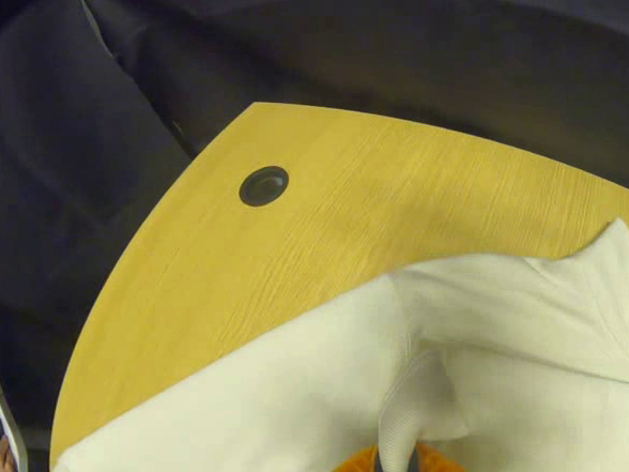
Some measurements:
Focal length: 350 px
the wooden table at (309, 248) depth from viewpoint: 30 centimeters
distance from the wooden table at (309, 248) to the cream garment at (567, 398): 25 centimeters
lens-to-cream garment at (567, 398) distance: 15 centimeters
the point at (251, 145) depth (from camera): 42 centimeters
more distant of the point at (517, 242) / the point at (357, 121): The point at (357, 121)
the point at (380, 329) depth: 24 centimeters
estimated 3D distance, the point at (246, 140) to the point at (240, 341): 29 centimeters
